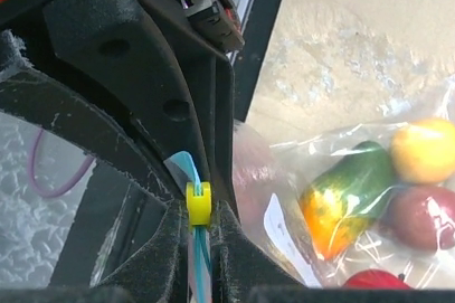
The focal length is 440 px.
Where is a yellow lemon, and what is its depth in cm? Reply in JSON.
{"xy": [428, 147], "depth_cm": 38.2}
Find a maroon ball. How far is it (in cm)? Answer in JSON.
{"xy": [428, 216], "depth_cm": 37.6}
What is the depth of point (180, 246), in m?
0.100
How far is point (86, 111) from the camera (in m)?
0.124
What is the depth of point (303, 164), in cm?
43.8
